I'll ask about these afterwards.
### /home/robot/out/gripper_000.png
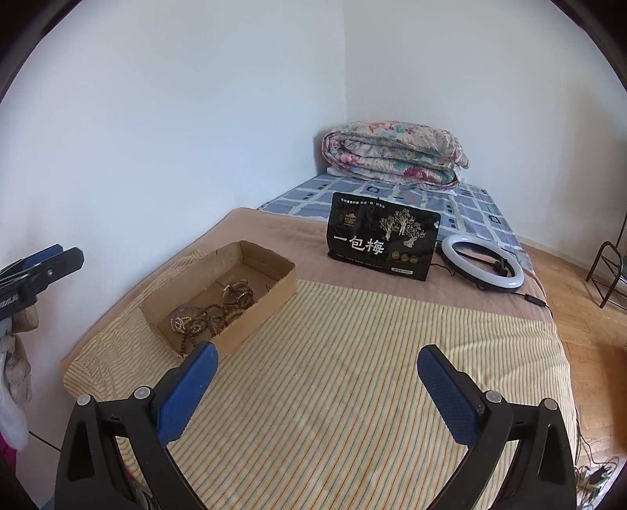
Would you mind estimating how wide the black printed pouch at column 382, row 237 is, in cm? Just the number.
14.9
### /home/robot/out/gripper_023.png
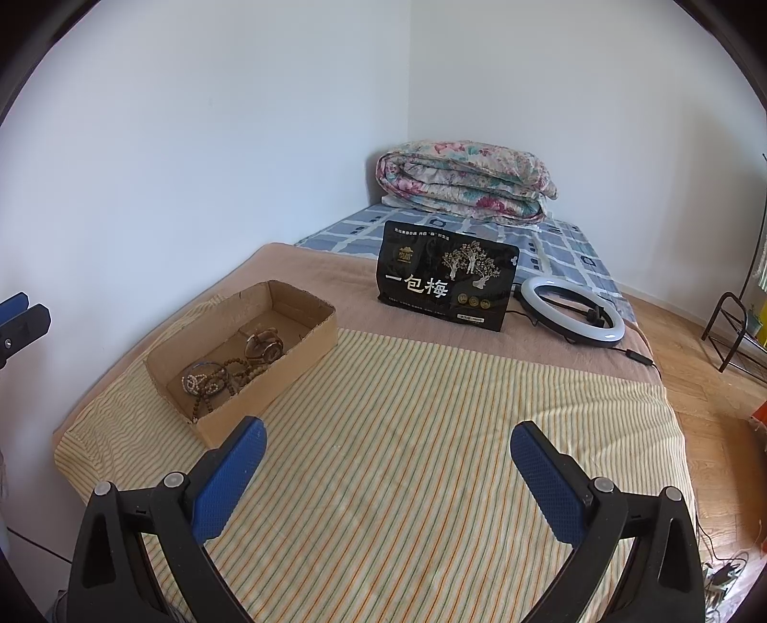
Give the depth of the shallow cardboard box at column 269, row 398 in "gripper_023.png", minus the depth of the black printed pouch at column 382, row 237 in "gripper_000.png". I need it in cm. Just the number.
-14.6
